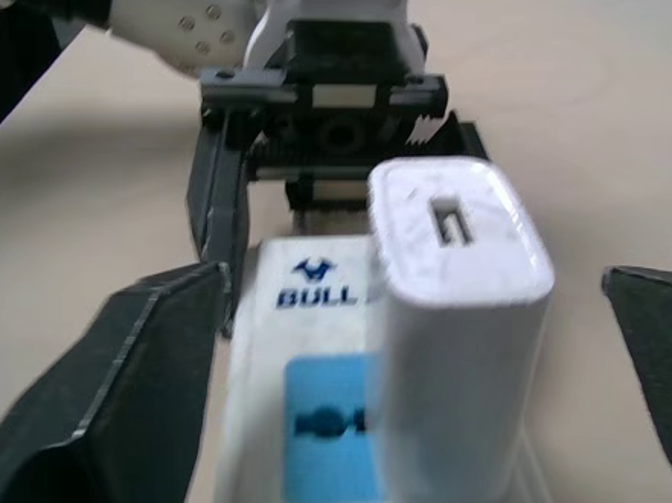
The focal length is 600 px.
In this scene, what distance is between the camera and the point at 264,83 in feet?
0.591

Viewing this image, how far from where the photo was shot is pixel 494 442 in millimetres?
93

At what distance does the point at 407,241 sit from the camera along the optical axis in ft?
0.300

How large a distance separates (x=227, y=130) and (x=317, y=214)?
54mm

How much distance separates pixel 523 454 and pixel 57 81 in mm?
332

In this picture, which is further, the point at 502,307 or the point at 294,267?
the point at 294,267

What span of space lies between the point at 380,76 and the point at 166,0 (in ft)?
0.382

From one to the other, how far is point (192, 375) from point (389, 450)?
0.033m

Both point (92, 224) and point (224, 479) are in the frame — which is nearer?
point (224, 479)

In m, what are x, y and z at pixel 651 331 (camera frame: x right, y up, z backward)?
(0.047, -0.012, -0.088)

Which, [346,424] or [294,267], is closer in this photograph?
[346,424]

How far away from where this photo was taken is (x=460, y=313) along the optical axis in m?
0.081

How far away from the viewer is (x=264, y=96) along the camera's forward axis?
0.180 m

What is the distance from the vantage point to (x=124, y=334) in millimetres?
70

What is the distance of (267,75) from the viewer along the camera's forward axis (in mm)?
184

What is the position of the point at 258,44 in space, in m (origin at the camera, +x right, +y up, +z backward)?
(-0.026, 0.070, -0.203)

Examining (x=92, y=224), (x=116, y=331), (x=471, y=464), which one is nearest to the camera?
(x=116, y=331)

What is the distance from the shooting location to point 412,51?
0.682 ft

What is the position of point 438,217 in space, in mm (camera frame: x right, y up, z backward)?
(17, 6, -98)

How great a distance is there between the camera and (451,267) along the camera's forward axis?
0.086 meters

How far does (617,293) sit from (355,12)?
0.131 meters

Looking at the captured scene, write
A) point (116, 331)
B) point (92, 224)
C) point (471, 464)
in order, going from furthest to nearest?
point (92, 224) → point (471, 464) → point (116, 331)
